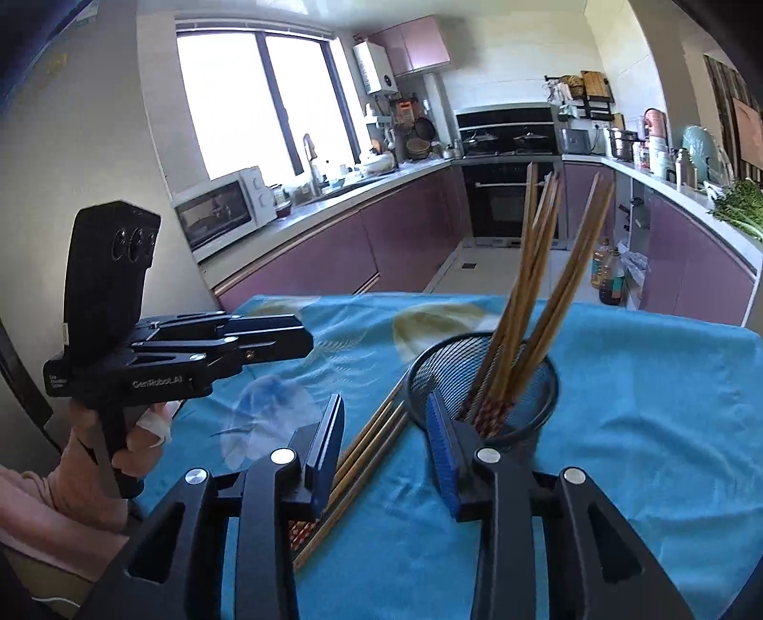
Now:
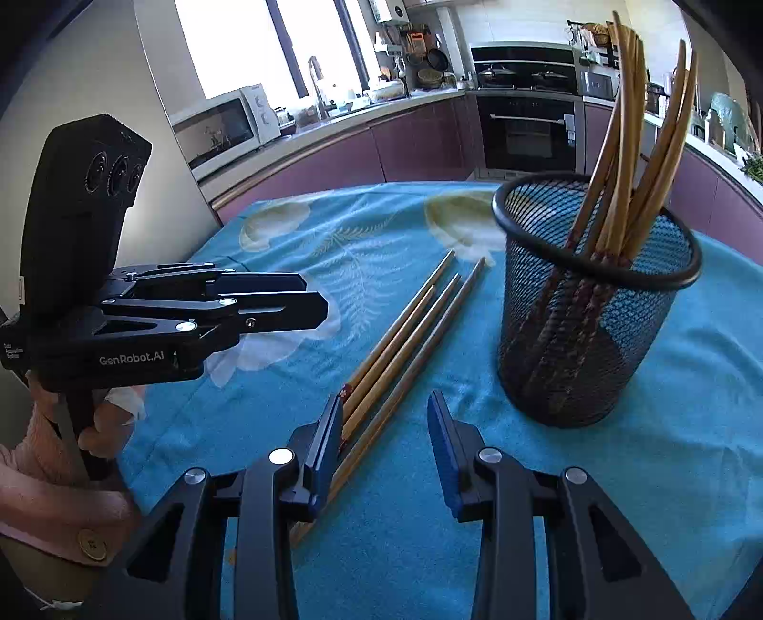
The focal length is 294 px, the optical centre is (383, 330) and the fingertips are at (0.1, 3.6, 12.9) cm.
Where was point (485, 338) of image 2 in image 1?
[423, 446]
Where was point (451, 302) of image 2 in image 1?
[402, 416]
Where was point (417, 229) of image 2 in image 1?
[385, 344]
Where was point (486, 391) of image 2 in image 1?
[419, 483]
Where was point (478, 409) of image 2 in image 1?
[413, 495]
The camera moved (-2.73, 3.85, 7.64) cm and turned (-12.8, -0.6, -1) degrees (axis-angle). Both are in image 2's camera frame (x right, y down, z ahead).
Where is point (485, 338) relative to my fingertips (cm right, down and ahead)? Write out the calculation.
In image 1: (423, 446)
Lens distortion: small
Without the rotation = (423, 446) rotated by (12.8, 0.6, 1) degrees = (422, 376)
Disparity in x = 422 − 485 = -63 px
Pixels from centre = 422 − 383 = 39 px
Depth = (focal length × move right − pixels from centre × move ahead) ÷ disparity = (294 × (-2.73) − 39 × 7.64) ÷ (-63) = (-802.62 − 297.96) ÷ (-63) = -1100.58 ÷ (-63) = 17.5 cm
Right of the camera ≈ 6.3 cm
Down from the camera ≈ 0.5 cm
Offset = (right, down, depth) − fingertips = (6.3, 0.5, 17.5) − (0.1, 3.6, 12.9) = (6.2, -3.1, 4.6) cm
Between the fingers? no
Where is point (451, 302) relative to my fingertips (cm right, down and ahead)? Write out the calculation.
In image 1: (402, 416)
Lens distortion: small
Without the rotation = (402, 416) rotated by (12.8, 0.6, 1) degrees = (403, 348)
Disparity in x = 403 − 451 = -48 px
Pixels from centre = 403 − 383 = 20 px
Depth = (focal length × move right − pixels from centre × move ahead) ÷ disparity = (294 × (-2.73) − 20 × 7.64) ÷ (-48) = (-802.62 − 152.8) ÷ (-48) = -955.42 ÷ (-48) = 19.9 cm
Right of the camera = (x − centre x) × depth ÷ focal length = (451 − 383) × 19.9 ÷ 294 = 4.6 cm
Down from the camera = (y − centre y) × depth ÷ focal length = (302 − 330) × 19.9 ÷ 294 = -1.9 cm
Offset = (right, down, depth) − fingertips = (4.6, -1.9, 19.9) − (0.1, 3.6, 12.9) = (4.5, -5.5, 7.0) cm
Between the fingers? no
